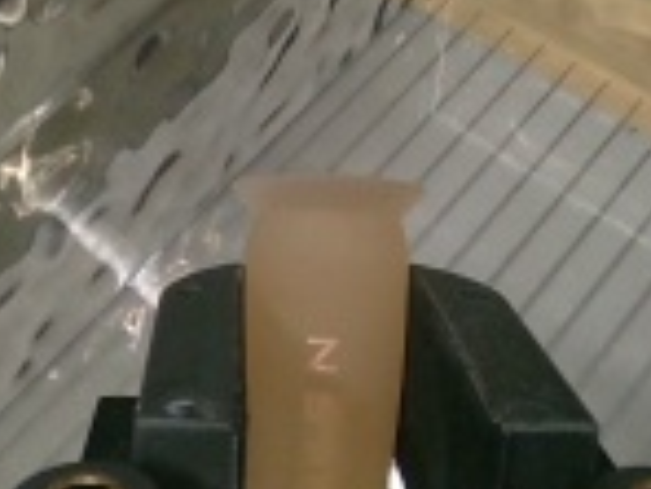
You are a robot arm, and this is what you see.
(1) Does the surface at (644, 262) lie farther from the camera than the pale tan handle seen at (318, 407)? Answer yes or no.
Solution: Yes
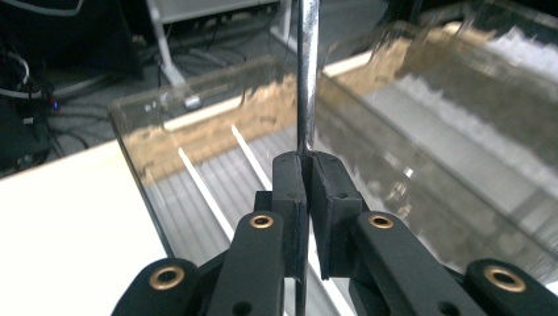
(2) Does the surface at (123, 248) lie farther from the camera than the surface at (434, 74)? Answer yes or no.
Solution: No
